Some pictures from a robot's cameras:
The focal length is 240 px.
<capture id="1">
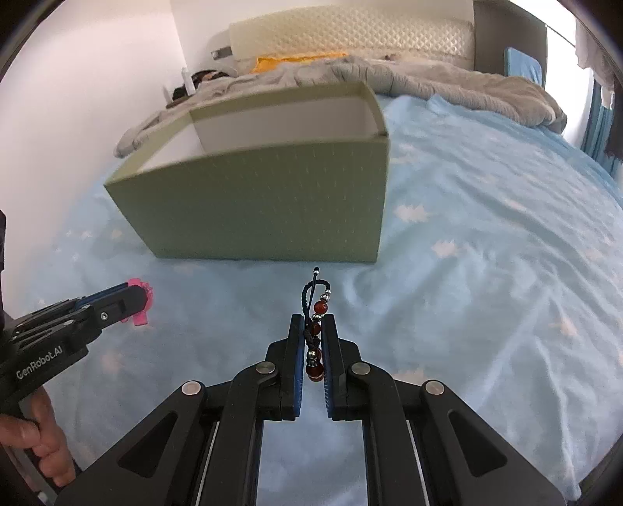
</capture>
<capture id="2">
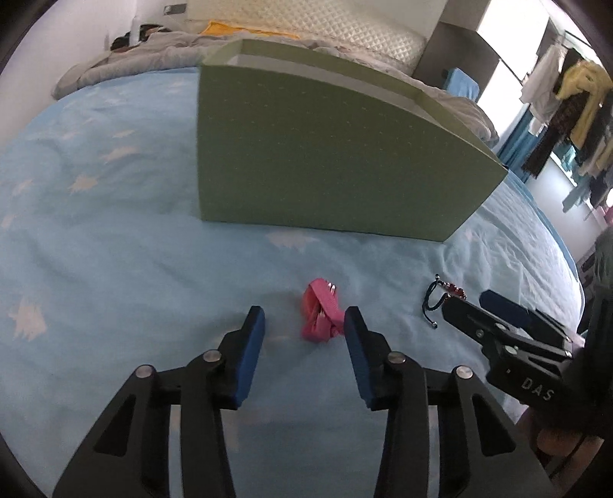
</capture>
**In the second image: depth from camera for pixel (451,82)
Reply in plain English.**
In camera coordinates, pixel (451,82) has a depth of 104.7 centimetres.

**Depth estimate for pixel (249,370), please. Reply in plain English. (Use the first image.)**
Pixel (249,370) is at a depth of 7.6 centimetres.

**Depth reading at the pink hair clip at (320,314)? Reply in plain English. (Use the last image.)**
The image puts the pink hair clip at (320,314) at a depth of 12.0 centimetres.

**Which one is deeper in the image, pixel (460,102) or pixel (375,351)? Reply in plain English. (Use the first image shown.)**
Looking at pixel (375,351) and pixel (460,102), the one further back is pixel (460,102).

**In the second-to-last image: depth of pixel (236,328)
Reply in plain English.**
From the lens, pixel (236,328) is about 16.5 centimetres away.

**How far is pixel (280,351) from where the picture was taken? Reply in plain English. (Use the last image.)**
The range from the camera to pixel (280,351) is 11.3 centimetres.

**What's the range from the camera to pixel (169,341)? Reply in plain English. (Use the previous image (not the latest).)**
Relative to the camera, pixel (169,341) sits at a depth of 16.0 centimetres.

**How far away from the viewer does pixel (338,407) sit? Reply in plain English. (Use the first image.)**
Pixel (338,407) sits 6.4 centimetres from the camera.

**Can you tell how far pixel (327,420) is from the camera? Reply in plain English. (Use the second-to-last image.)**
The camera depth at pixel (327,420) is 11.8 centimetres.

